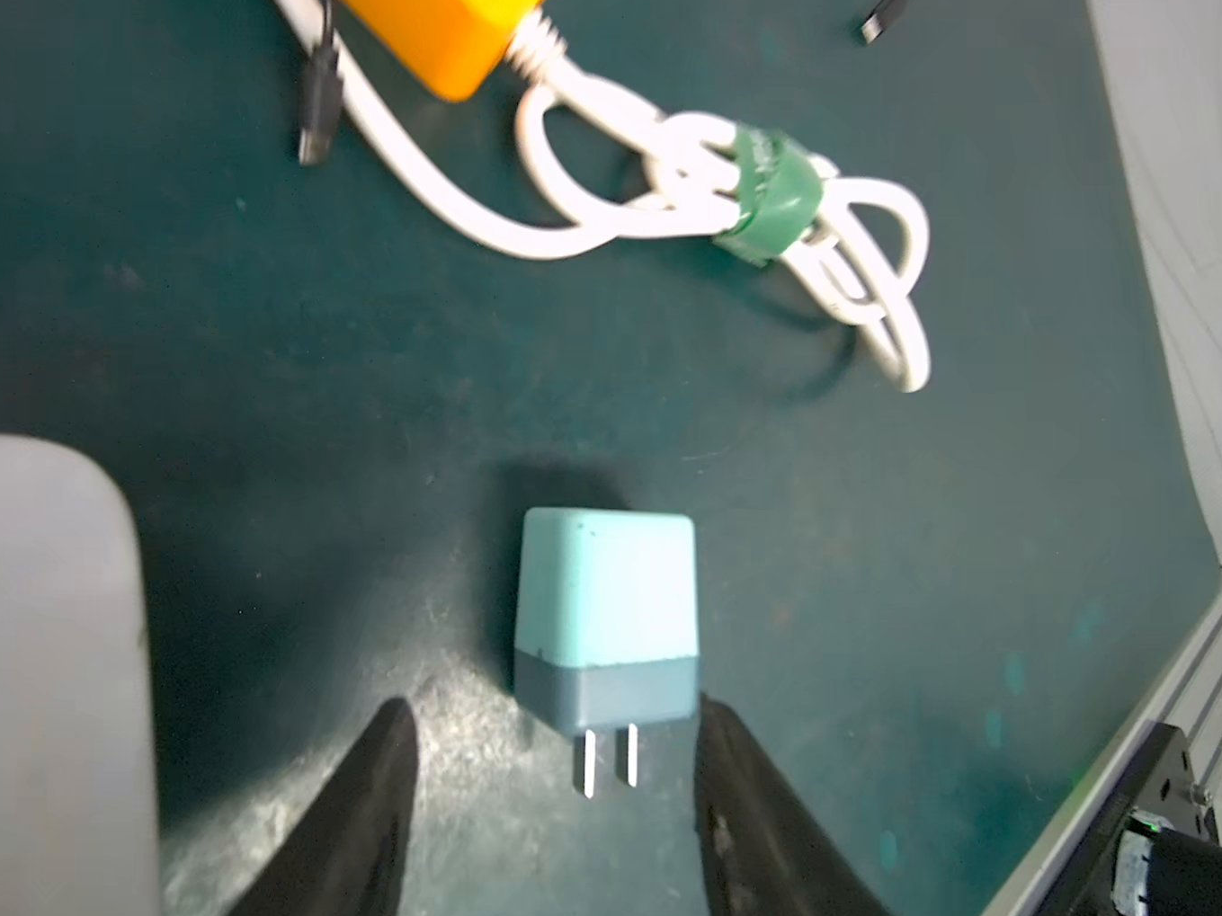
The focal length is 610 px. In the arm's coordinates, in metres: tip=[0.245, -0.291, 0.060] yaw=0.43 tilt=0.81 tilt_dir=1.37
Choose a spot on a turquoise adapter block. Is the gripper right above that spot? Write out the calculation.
Turquoise adapter block: pixel (608, 652)
Where the gripper would land: (434, 662)
Offset right in the picture: about 0.031 m
Offset up in the picture: about 0.003 m
Picture right, in the arm's axes = (cos(yaw), sin(yaw)) = (cos(0.43), sin(0.43)) = (0.909, 0.417)
Picture up, in the arm's axes = (-sin(yaw), cos(yaw)) = (-0.417, 0.909)
Move = offset right * picture right + offset up * picture up = 0.031 * (0.909, 0.417) + 0.003 * (-0.417, 0.909) = (0.027, 0.016) m
Goal = tip + move = (0.245, -0.291) + (0.027, 0.016) = (0.272, -0.275) m
Length of the move = sqrt(0.027^2 + 0.016^2) = 0.031 m
Lined up (within 0.02 m)? 0.031 >= 0.02, so no
